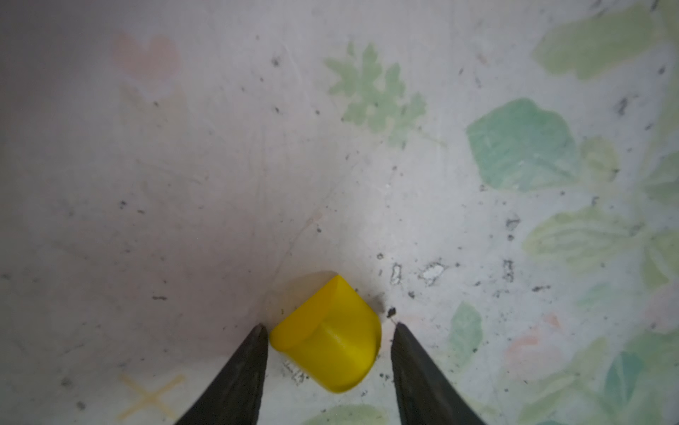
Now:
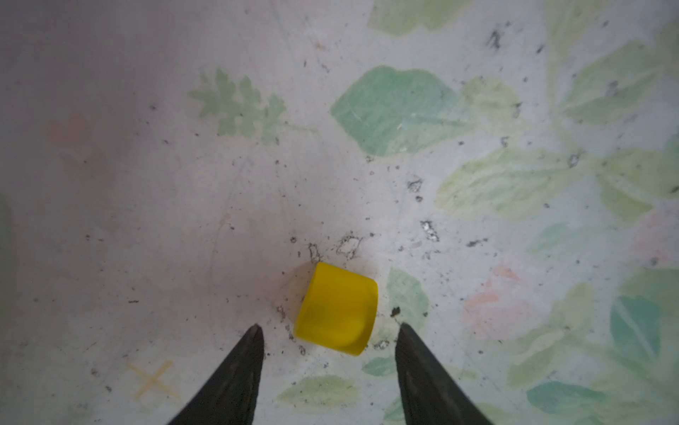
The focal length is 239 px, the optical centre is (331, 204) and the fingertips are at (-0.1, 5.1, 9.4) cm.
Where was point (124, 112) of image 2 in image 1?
[234, 56]
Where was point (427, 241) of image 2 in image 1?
[502, 280]
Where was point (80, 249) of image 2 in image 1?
[105, 218]
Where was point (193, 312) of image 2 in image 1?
[235, 321]
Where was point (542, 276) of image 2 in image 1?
[577, 327]
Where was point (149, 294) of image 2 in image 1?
[185, 291]
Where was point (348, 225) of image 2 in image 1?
[439, 251]
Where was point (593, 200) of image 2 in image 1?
[634, 267]
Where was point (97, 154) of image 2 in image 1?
[177, 99]
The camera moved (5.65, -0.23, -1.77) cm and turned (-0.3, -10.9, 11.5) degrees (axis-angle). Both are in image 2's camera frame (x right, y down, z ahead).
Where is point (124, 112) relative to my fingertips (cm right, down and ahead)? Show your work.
Match in image 1: (234, 56)
Lens distortion: small
Without the rotation = (234, 56) rotated by (0.3, 10.9, -11.5) degrees = (258, 81)
Disparity in x = 258 - 124 = 134 px
Pixels from centre = 258 - 331 = -73 px
Depth = (focal length * move right - pixels from centre * move ahead) / disparity = (239 * 5.65 - (-73) * (-1.77)) / 134 = (1350.35 - 129.21) / 134 = 1221.14 / 134 = 9.1 cm
Right of the camera: about -7.9 cm
Down from the camera: about -3.3 cm
Offset = (right, down, depth) - fingertips = (-7.9, -3.3, 9.1) - (-0.1, 5.1, 9.4) = (-7.8, -8.4, -0.3) cm
If I closed now, would that point be between the fingertips? no
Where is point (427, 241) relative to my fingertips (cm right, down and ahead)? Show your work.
Match in image 1: (502, 280)
Lens distortion: small
Without the rotation = (502, 280) rotated by (0.3, 10.9, -11.5) degrees = (597, 245)
Disparity in x = 597 - 427 = 170 px
Pixels from centre = 597 - 331 = 266 px
Depth = (focal length * move right - pixels from centre * move ahead) / disparity = (239 * 5.65 - 266 * (-1.77)) / 170 = (1350.35 - (-470.82)) / 170 = 1821.17 / 170 = 10.7 cm
Right of the camera: about 4.3 cm
Down from the camera: about 1.5 cm
Offset = (right, down, depth) - fingertips = (4.3, 1.5, 10.7) - (-0.1, 5.1, 9.4) = (4.4, -3.6, 1.3) cm
If I closed now, would that point be between the fingertips? no
